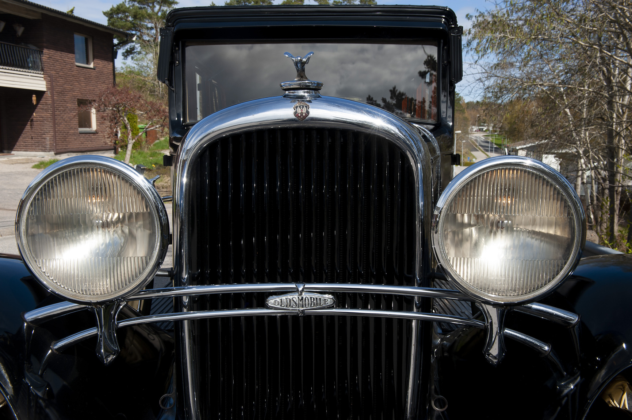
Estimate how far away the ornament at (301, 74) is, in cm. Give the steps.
Edges: (280, 84), (323, 84)
Real size: about 9.4 cm
Size in pixels = 323 - 280 = 43 px
Focal length: about 610 px
Distance = focal length * real size / size in pixels = 610 * 9.4 / 43 = 133.3 cm
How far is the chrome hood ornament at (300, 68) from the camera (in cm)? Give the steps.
Edges: (280, 84), (323, 84)
Real size: about 9.4 cm
Size in pixels = 323 - 280 = 43 px
Distance = focal length * real size / size in pixels = 610 * 9.4 / 43 = 133.3 cm
